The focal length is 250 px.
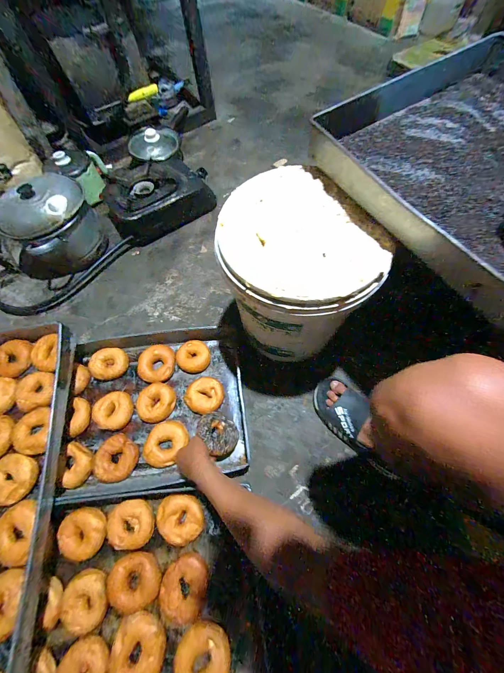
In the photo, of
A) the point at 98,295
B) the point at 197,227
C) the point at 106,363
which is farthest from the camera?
the point at 197,227

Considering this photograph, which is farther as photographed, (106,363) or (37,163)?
(37,163)

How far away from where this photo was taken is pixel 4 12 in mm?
822

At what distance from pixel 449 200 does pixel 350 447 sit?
53.3cm

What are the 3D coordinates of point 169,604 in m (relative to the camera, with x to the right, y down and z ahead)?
(-0.165, 0.538, 0.507)

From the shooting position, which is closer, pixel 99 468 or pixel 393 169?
pixel 393 169

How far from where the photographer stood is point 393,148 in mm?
464

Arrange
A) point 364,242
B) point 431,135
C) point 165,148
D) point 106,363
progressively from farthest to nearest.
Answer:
1. point 165,148
2. point 106,363
3. point 431,135
4. point 364,242

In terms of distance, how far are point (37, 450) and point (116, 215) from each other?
725mm

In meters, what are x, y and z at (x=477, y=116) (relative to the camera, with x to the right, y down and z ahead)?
(0.432, -0.422, 0.485)

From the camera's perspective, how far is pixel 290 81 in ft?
3.828

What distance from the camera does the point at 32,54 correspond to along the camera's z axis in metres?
0.910

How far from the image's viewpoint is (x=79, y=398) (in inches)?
26.31

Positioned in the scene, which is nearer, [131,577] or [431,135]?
[431,135]

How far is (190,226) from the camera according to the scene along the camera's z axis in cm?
92.0

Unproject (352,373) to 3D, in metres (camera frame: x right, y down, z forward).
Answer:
(0.255, 0.093, 0.642)

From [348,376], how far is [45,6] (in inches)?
60.37

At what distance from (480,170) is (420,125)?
15.4 centimetres

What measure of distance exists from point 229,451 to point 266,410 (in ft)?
0.472

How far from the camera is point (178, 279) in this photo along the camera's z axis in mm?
842

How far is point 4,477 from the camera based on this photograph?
1.746 feet

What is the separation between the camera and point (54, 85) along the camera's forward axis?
3.253ft

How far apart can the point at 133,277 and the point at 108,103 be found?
0.853 m
